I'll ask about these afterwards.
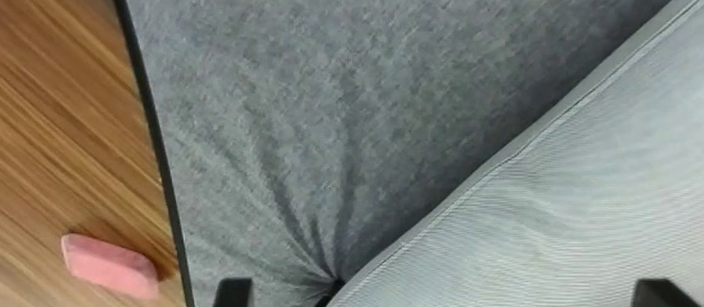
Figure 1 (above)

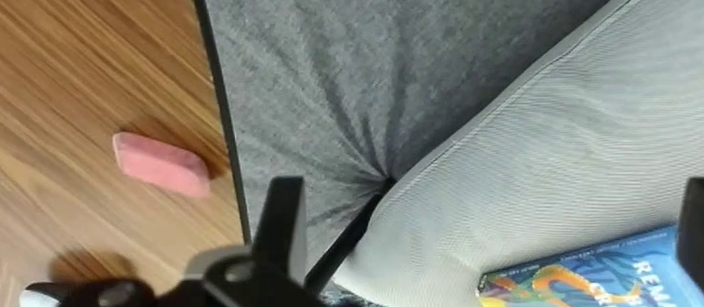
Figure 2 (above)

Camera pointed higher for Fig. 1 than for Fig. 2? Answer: yes
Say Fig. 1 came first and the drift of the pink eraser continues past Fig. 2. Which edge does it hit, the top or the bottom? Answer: the top
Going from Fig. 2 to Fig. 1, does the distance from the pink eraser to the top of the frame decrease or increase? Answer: increase
